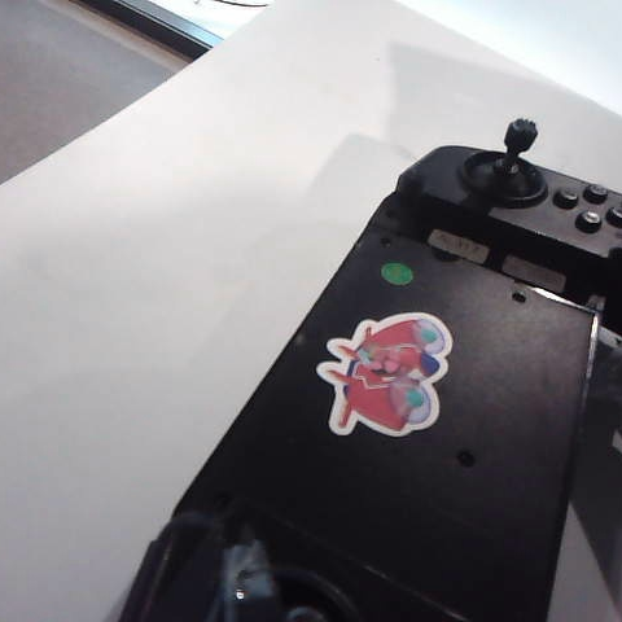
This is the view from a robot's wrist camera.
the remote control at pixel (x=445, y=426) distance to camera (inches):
6.0
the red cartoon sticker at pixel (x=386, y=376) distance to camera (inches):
6.4
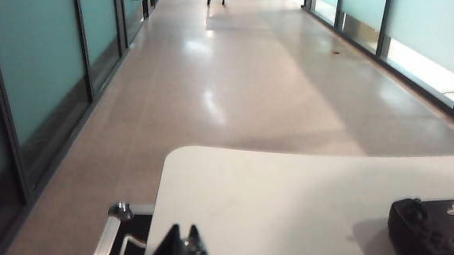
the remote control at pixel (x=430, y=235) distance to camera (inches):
15.5
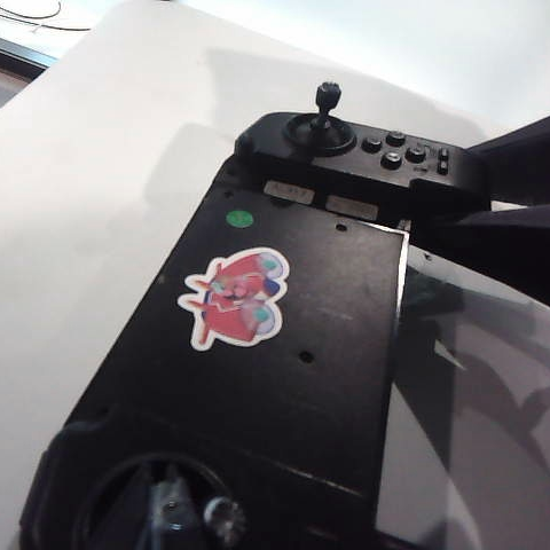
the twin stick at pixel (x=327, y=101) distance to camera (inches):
8.4
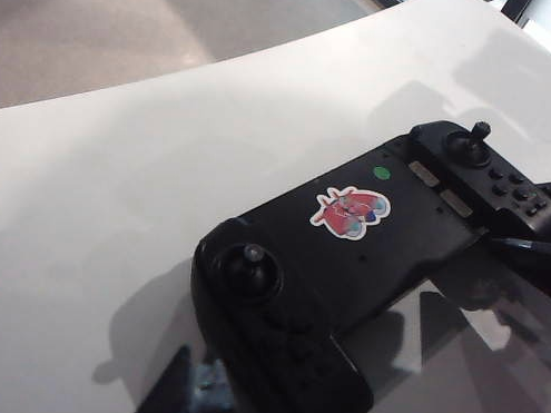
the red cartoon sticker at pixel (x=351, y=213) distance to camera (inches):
11.2
